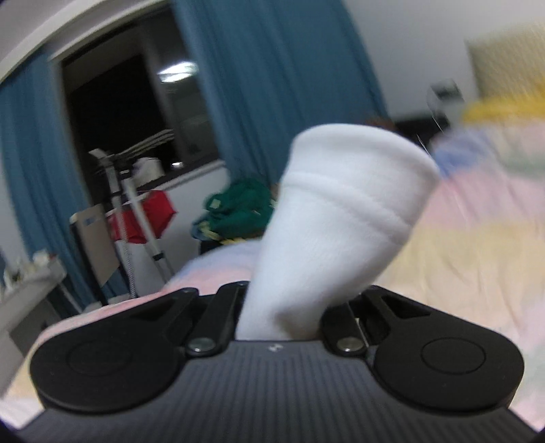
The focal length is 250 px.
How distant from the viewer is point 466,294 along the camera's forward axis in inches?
10.08

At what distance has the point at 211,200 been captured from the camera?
4.923ft

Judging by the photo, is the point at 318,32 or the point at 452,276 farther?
the point at 318,32

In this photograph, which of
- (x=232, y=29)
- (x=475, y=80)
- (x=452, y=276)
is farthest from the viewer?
(x=232, y=29)

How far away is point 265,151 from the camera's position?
1.687 meters

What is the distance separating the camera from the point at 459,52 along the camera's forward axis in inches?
37.32

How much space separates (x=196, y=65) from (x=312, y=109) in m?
0.871

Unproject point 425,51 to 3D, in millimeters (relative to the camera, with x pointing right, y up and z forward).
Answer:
(944, 1049, 1172)

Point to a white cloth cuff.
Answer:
[340, 211]

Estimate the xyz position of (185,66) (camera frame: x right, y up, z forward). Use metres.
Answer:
(-0.714, 1.152, 1.640)

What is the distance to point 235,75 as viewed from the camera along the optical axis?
152.1 centimetres

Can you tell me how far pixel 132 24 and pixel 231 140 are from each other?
1512mm

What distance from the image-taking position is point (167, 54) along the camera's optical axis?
158.9 centimetres

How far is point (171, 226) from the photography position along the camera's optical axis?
1.744 metres

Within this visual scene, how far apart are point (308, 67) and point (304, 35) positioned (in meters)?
0.277

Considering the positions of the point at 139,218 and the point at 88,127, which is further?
the point at 88,127

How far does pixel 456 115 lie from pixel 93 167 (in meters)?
2.813

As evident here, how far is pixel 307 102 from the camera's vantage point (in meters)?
1.669
